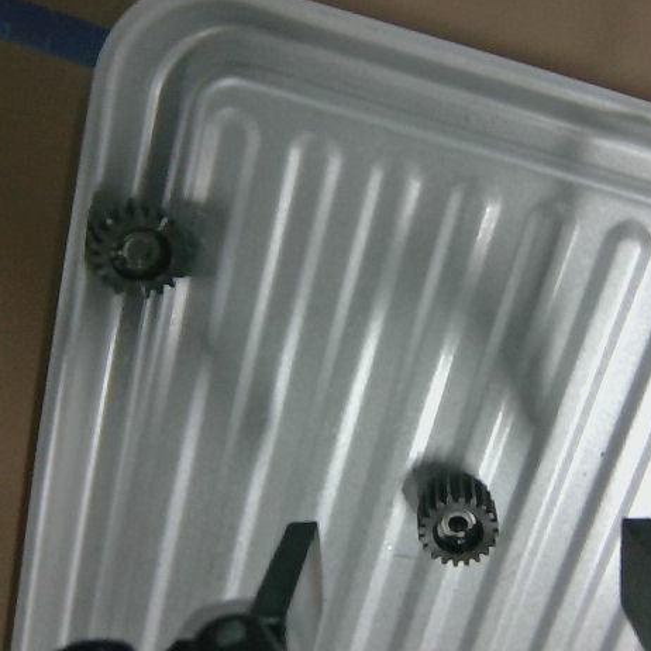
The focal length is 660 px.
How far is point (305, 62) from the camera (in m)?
0.154
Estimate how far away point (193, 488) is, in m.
0.184
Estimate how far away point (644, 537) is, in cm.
13.9
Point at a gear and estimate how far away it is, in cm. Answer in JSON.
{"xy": [455, 510], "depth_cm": 17.3}
